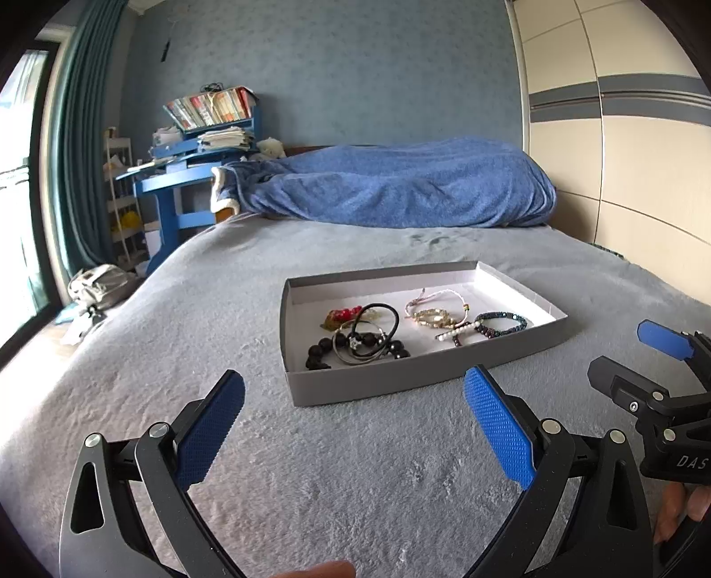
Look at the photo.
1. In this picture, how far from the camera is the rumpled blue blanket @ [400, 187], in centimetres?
95.3 cm
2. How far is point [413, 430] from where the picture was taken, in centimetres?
17.3 cm
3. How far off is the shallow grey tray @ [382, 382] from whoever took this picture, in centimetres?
19.9 cm
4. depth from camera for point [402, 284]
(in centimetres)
38.3 cm
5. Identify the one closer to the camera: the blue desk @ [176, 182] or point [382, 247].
point [382, 247]
